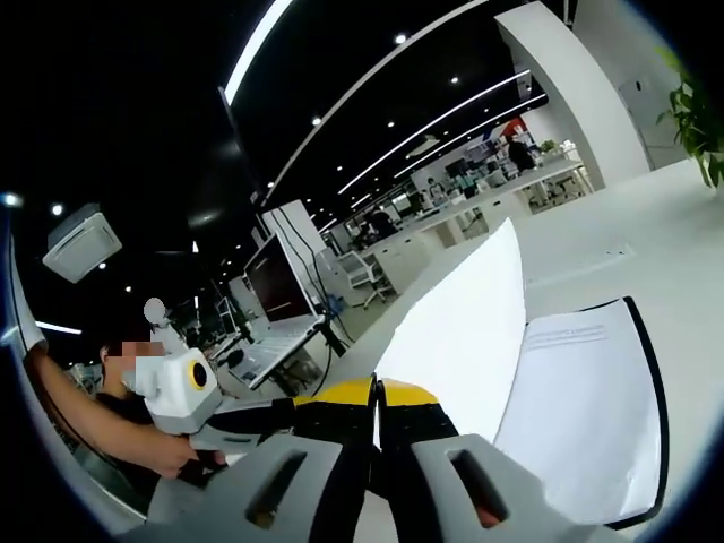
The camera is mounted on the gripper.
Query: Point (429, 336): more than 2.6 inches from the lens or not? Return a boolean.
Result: True
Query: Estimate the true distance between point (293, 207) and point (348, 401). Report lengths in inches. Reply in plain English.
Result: The distance is about 198.0 inches.
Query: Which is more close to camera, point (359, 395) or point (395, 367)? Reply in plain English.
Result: Pretty sure it's point (359, 395).
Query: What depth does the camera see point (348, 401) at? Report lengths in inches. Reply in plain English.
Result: About 3.3 inches.
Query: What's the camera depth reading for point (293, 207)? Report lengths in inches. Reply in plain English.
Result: Around 181.7 inches.
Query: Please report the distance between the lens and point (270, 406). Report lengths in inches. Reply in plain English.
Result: 7.4 inches.
